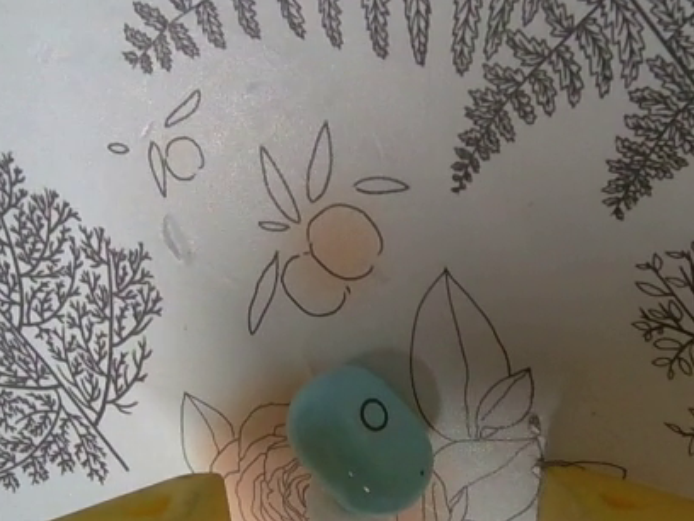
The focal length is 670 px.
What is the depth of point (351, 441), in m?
0.088
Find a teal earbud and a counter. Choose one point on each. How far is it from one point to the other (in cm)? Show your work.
Teal earbud: pixel (358, 438), depth ≈ 8.8 cm
Counter: pixel (31, 45), depth ≈ 8.9 cm
Gap across the image ≈ 6.9 cm
Depth gap = 8.9 − 8.8 = 0.1 cm
Total distance = √(gap across the image² + depth gap²) = √(6.9² + 0.1²) = 6.9 cm
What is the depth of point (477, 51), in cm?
7.7
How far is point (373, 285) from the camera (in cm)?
9.0
